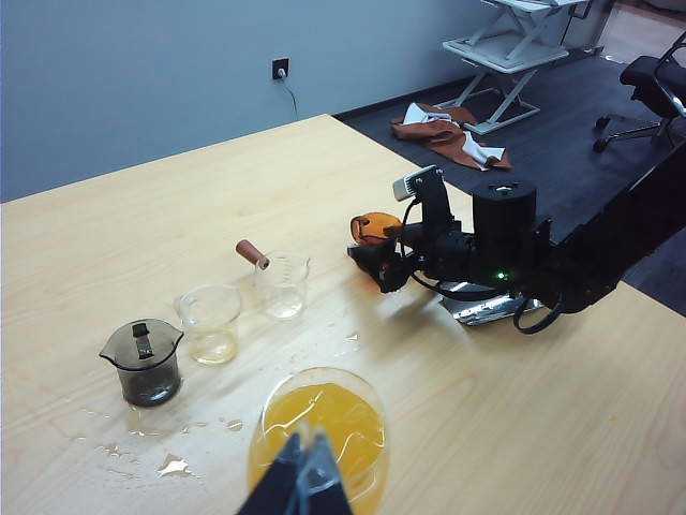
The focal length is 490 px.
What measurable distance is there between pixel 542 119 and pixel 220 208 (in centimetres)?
304.8

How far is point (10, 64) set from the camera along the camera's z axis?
149.9cm

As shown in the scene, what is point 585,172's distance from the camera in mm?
2717

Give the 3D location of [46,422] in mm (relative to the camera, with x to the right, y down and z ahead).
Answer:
(-270, 144, 431)

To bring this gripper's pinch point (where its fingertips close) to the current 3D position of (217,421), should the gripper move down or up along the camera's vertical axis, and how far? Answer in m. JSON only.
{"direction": "down", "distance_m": 0.112}

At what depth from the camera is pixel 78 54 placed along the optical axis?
1.634 m

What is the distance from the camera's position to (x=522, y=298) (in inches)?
23.91

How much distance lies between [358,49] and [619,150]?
1.699 m

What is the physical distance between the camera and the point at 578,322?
0.615 metres

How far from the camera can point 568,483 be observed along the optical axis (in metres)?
0.446

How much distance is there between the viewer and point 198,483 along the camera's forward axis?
0.408 metres

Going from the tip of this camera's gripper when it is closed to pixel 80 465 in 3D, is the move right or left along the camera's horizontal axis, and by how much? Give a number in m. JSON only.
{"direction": "left", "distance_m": 0.217}

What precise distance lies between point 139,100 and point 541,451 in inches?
74.96

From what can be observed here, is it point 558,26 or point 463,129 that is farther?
point 558,26

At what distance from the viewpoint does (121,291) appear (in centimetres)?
56.1

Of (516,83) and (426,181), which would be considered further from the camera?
(516,83)

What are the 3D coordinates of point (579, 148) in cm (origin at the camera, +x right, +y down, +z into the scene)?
(137.1, -66.6, 295.3)

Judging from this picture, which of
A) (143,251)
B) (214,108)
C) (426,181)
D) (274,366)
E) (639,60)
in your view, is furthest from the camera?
(639,60)

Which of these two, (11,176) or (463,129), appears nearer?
(11,176)

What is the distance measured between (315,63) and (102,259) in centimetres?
213.8

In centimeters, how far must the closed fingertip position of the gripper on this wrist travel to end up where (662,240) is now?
39.9

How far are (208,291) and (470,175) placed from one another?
2.262 meters

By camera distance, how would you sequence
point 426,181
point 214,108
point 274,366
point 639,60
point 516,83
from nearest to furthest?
point 274,366 → point 426,181 → point 214,108 → point 639,60 → point 516,83

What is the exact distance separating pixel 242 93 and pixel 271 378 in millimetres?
1991

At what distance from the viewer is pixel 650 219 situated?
1.286ft

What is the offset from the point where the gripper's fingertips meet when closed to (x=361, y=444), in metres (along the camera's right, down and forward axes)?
(0.014, 0.056, 0.153)

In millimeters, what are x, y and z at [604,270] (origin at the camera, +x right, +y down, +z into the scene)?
(224, 11, 435)
